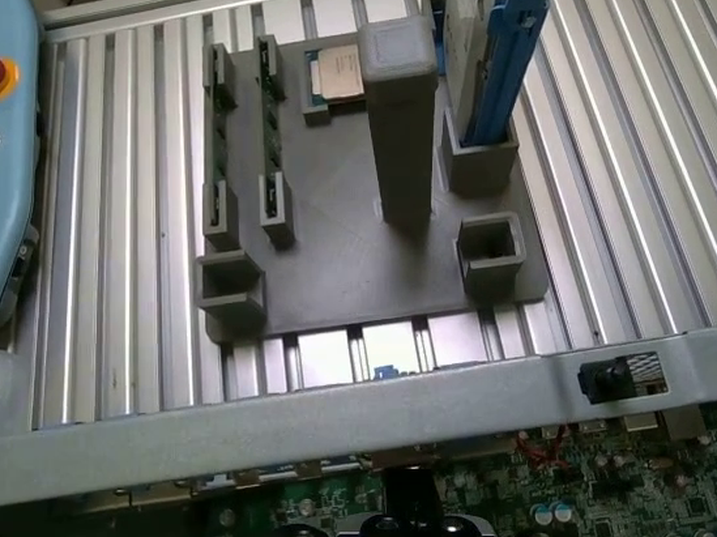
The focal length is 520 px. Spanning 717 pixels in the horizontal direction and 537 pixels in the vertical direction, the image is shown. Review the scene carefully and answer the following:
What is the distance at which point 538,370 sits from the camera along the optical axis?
4.80 inches

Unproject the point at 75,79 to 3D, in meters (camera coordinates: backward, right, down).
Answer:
(-0.405, -0.220, -0.147)

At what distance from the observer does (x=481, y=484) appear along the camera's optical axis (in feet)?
0.826

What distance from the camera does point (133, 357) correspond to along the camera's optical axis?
319 millimetres

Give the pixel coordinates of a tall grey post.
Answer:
(401, 118)

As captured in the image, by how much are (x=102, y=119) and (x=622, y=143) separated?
1.214 feet

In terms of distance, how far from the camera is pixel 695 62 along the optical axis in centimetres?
35.3

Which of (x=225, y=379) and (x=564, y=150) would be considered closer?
(x=225, y=379)

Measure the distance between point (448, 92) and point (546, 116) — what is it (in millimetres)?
71

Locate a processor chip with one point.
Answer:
(334,73)

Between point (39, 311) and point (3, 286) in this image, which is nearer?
point (3, 286)

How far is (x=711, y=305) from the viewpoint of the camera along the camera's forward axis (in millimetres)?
290

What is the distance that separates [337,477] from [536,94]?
282mm

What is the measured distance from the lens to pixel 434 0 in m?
0.341

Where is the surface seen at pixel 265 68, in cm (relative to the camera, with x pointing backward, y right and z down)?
(-35.3, -6.3, -13.5)

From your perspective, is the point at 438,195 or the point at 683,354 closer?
the point at 683,354

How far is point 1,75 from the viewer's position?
34.9 cm

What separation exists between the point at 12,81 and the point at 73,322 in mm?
170

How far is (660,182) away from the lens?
1.059 feet
